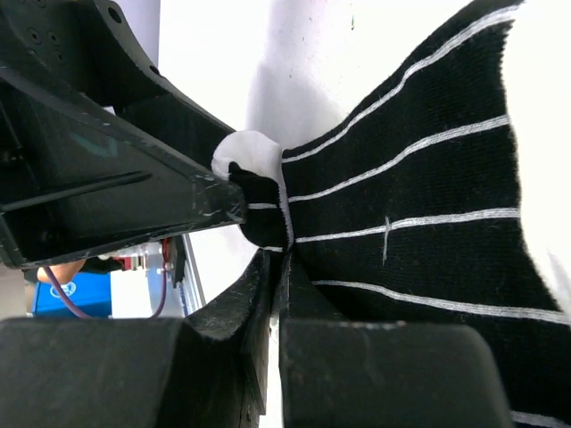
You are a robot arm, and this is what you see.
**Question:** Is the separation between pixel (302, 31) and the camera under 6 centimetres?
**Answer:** no

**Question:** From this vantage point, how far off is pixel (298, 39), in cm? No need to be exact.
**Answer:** 15 centimetres

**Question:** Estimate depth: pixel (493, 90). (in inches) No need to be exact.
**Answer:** 3 inches

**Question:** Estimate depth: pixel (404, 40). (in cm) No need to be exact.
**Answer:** 10 centimetres

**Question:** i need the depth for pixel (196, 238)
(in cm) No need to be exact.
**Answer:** 36 centimetres

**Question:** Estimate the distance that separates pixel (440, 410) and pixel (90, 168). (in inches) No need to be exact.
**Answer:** 5 inches

